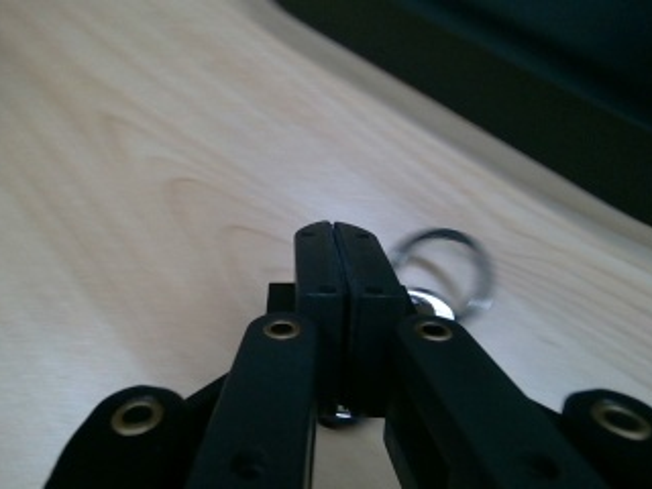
When you look at this picture and think about how far things are from the camera, which would you say is nearer, point (312, 41) or point (485, 96)?
point (485, 96)

how far away is point (540, 37) from the camera in this shot
Report lengths in cm.
about 18.5 centimeters

Next: depth of point (286, 70) minus depth of point (186, 237). Report lengths in cm.
about 3.9 centimeters

